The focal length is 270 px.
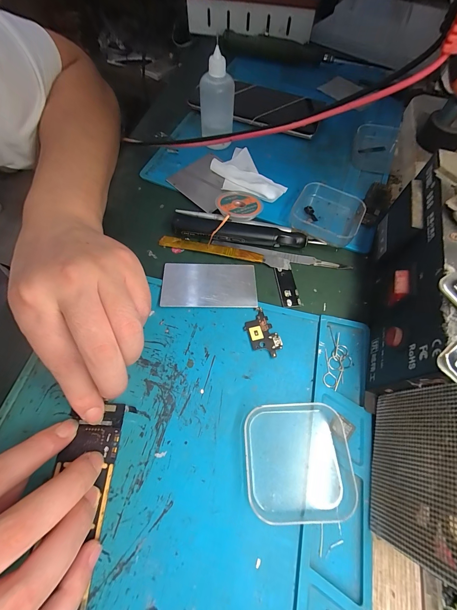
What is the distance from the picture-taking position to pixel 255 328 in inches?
8.38

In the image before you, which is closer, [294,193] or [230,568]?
[230,568]

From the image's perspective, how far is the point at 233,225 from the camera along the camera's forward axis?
9.62 inches

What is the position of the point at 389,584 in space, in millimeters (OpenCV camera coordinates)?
(94, 163, 155)

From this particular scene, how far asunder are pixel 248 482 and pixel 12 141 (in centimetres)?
35.8

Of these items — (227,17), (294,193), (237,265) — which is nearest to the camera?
(237,265)

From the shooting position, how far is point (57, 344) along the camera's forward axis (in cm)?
15.4

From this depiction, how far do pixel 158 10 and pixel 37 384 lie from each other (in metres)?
1.130

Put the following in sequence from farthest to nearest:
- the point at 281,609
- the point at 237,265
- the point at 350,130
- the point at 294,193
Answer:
the point at 350,130, the point at 294,193, the point at 237,265, the point at 281,609

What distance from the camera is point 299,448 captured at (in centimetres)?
17.5

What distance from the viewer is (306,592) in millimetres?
146

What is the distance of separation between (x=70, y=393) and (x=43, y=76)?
11.33 inches

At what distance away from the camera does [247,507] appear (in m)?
0.164

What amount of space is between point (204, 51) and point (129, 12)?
0.996 feet

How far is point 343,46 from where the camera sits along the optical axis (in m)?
0.398

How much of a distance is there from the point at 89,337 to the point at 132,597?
0.143 meters

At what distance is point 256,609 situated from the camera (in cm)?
14.4

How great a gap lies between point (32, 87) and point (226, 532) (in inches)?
15.23

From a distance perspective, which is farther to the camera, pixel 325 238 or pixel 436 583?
pixel 325 238

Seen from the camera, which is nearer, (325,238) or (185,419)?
(185,419)

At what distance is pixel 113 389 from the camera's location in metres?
0.163

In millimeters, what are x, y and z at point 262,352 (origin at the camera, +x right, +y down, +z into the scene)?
(26, 37, 206)

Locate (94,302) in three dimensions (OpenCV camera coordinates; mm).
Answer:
(-78, -1, 154)
